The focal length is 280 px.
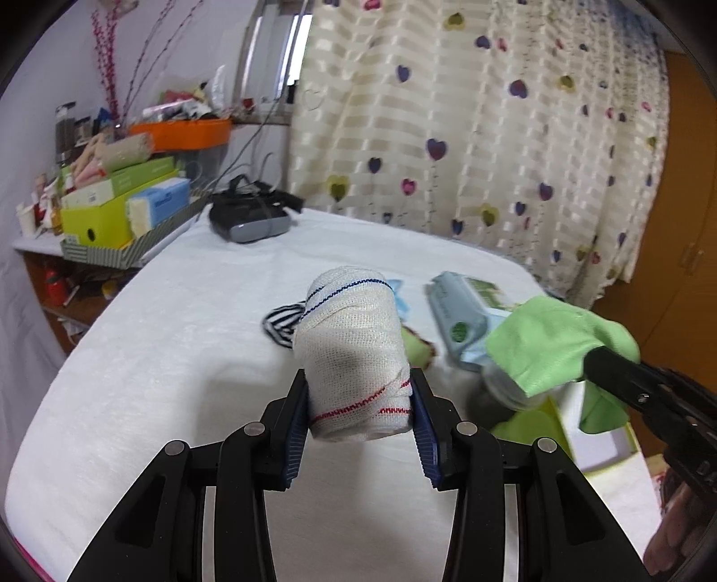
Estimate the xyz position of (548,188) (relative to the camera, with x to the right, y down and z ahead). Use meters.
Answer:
(0.649, -0.394, 0.716)

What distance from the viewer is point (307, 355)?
0.104 m

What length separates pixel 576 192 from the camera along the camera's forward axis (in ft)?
2.217

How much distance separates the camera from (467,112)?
55.0cm

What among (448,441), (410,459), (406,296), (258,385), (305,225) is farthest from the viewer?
(305,225)

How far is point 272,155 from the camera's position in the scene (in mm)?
693

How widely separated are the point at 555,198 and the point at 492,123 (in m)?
0.362

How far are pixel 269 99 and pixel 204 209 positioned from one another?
43.5cm

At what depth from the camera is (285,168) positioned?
0.607 metres

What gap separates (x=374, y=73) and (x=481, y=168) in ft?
1.292

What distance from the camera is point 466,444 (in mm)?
68

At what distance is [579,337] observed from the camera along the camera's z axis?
4.14 inches

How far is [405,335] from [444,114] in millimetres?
661

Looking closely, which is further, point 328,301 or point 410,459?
point 410,459

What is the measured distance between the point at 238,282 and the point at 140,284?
0.147 meters

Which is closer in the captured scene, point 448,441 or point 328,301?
point 448,441

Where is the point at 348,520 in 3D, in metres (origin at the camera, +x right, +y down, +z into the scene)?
(-0.006, 0.153, 0.150)

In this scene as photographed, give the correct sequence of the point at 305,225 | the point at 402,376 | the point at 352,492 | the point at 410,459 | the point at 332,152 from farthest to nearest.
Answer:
the point at 332,152
the point at 305,225
the point at 410,459
the point at 352,492
the point at 402,376

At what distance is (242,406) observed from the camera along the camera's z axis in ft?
0.680

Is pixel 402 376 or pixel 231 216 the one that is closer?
pixel 402 376

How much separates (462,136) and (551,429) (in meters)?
0.702

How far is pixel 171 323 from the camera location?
25.7 centimetres

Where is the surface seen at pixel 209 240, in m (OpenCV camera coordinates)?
(-0.252, -0.108, 0.414)
